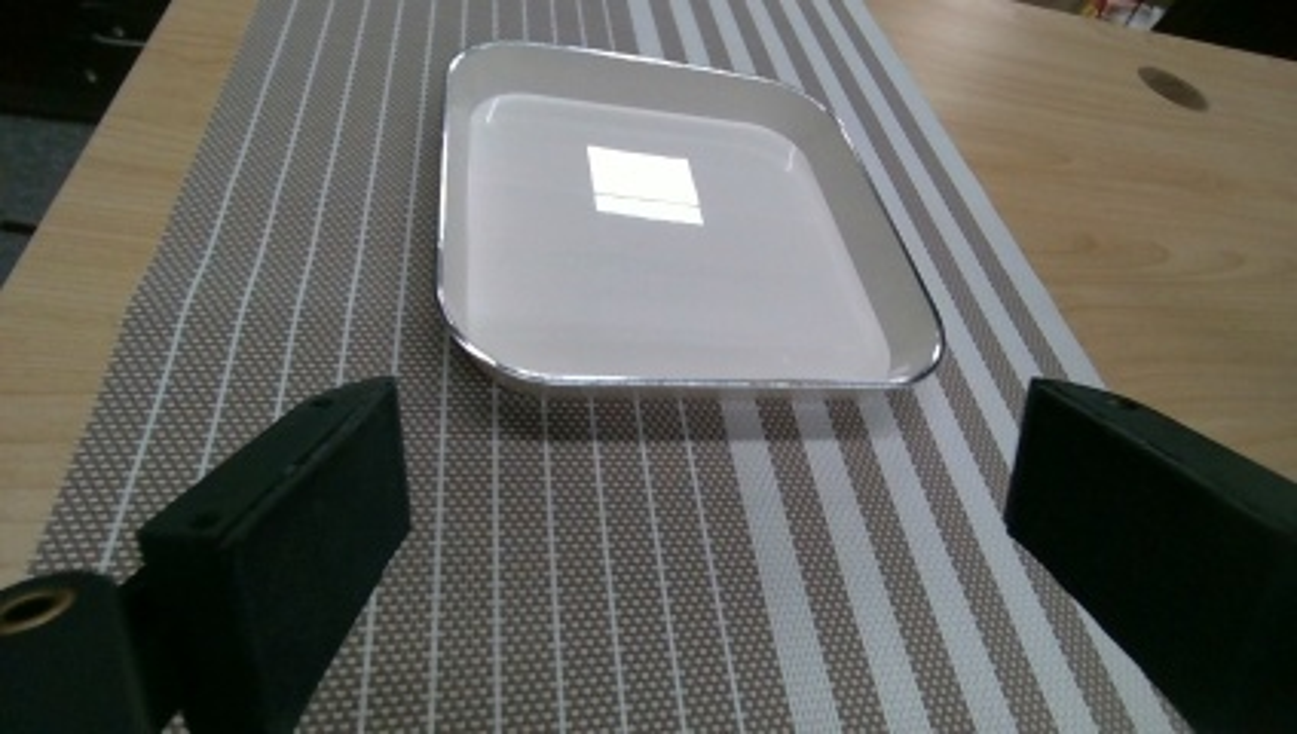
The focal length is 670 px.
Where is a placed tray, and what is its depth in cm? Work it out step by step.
Pixel: (674, 258)
Edge pixels: (442, 218), (888, 218)
Size in the image = 888 - 442 = 446 px
Physical size: about 15.0 cm
Depth = focal length * physical size / size in the image = 670 * 15.0 / 446 = 22.5 cm
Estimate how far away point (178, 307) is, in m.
0.17
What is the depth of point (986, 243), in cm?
27.0
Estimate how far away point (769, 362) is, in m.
0.20
